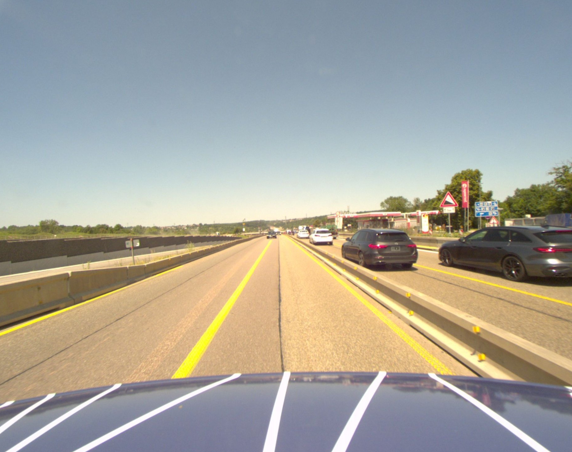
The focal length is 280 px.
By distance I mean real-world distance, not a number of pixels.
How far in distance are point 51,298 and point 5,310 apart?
965mm

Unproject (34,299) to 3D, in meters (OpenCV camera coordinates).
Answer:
(-5.23, 1.52, 5.87)

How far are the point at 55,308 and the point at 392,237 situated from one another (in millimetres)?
9016

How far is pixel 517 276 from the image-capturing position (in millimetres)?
7044

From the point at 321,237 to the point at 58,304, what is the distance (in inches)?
764

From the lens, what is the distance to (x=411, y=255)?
8.68 metres

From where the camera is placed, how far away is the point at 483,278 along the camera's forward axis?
833cm

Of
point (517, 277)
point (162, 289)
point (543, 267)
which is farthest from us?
point (162, 289)

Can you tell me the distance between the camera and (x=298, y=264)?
12.7 metres

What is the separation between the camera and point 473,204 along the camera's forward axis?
47085mm

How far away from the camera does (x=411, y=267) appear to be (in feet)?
28.8

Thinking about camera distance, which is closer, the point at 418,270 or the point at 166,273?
the point at 418,270

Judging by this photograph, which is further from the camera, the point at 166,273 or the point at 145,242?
the point at 145,242

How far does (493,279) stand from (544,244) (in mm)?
2001

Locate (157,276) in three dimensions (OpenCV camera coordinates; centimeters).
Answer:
(-523, 206, 1146)

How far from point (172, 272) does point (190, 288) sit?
14.6 feet

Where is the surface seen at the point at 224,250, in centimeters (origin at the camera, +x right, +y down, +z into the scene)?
(-535, 215, 2459)

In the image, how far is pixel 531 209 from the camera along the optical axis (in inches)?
2669

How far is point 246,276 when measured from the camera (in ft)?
33.6

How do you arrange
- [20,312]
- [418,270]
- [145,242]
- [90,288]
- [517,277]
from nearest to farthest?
[20,312], [517,277], [90,288], [418,270], [145,242]

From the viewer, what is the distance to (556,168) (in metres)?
52.5

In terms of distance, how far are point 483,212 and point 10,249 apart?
65.7 metres

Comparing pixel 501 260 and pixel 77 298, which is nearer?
pixel 77 298
